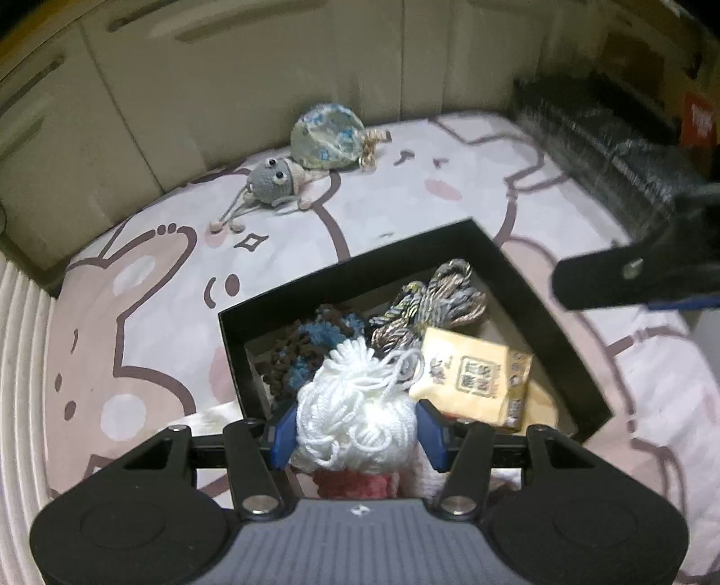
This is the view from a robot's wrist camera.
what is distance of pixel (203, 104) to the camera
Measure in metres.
0.291 metres
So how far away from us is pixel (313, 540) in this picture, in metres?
0.052 metres
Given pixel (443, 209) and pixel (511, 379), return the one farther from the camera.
Pixel (443, 209)
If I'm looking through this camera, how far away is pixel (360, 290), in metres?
0.251 metres
